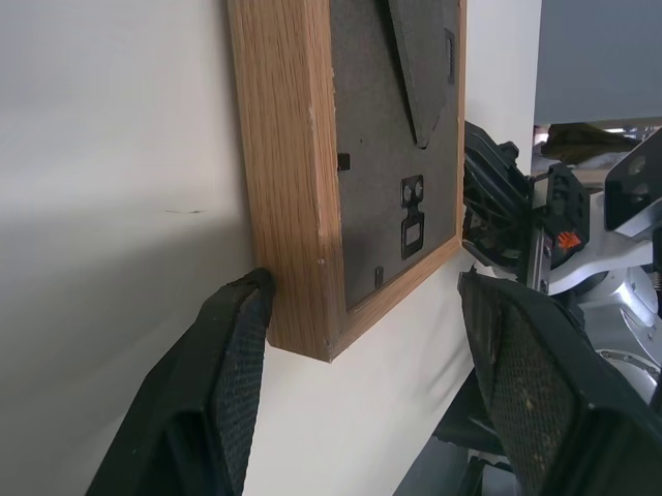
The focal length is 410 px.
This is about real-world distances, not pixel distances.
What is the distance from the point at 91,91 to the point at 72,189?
1.8 centimetres

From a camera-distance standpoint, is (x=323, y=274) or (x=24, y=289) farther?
(x=323, y=274)

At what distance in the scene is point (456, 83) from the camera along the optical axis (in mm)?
166

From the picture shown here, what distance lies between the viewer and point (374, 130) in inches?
4.21

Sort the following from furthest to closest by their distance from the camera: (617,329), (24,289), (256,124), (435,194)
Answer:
(617,329)
(435,194)
(256,124)
(24,289)

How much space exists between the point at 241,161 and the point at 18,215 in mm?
48

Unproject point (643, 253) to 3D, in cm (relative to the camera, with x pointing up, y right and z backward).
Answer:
(-0.2, 14.1, -18.2)

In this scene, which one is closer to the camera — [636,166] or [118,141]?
[118,141]

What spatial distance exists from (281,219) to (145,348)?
0.136 feet

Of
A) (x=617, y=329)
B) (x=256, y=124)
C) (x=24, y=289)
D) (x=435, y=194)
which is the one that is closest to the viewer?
(x=24, y=289)

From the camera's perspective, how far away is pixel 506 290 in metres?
0.081

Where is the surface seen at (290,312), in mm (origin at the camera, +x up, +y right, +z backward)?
(-16, -11, -104)

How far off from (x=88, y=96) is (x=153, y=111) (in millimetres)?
12

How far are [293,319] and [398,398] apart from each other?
123 mm

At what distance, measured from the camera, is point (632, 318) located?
0.261m

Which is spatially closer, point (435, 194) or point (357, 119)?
point (357, 119)

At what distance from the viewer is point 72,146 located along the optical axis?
71 millimetres

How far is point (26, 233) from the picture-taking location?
0.066 meters

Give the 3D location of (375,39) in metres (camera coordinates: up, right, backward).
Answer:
(0.055, 0.012, -0.106)

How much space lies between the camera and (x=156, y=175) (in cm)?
8.3

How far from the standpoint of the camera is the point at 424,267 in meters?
0.153

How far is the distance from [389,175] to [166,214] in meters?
0.062

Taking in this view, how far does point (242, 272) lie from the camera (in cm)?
10.4
